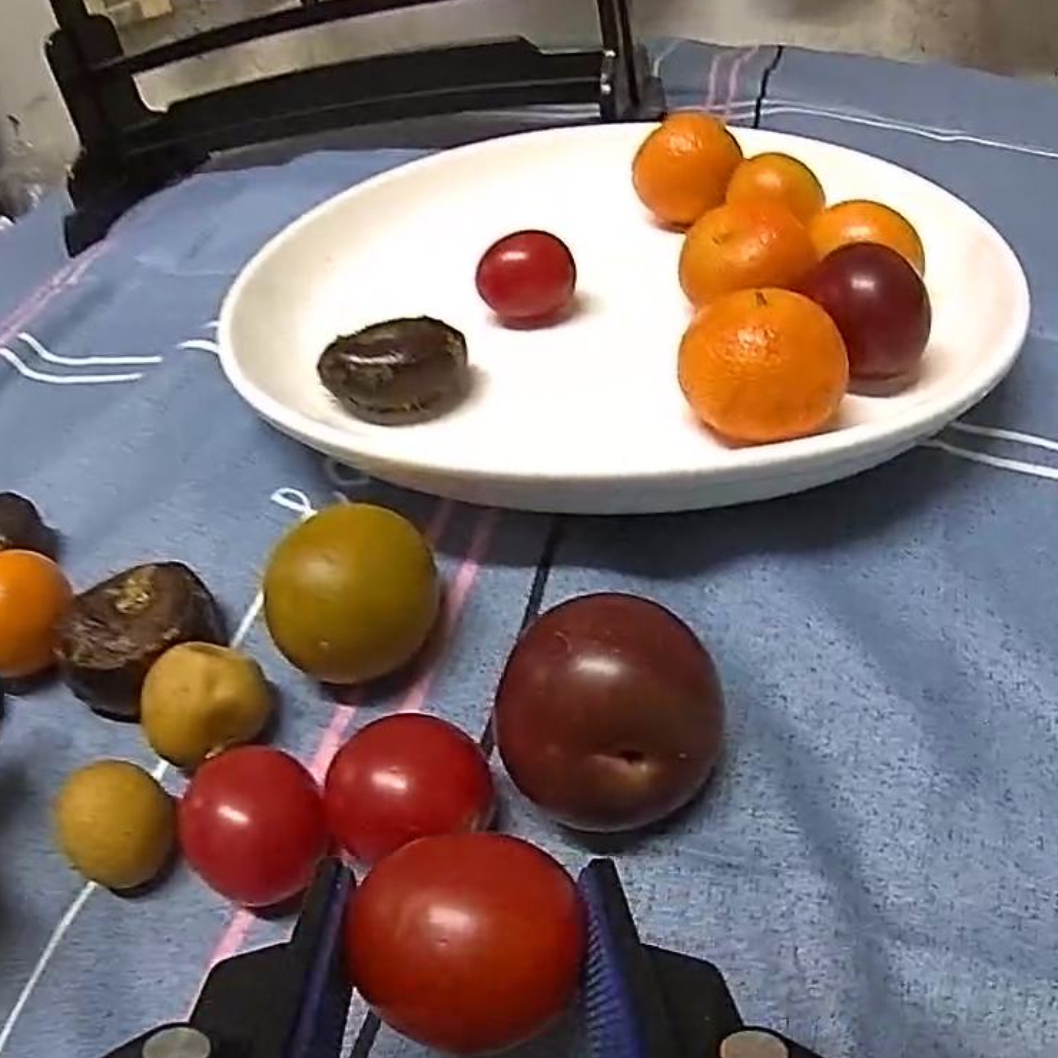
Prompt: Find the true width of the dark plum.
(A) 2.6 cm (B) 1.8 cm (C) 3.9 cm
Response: (C)

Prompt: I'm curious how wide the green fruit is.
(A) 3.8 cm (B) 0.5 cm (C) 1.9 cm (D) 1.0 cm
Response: (A)

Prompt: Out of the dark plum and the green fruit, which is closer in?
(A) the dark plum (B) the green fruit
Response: (A)

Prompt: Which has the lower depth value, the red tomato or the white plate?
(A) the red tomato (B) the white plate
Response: (A)

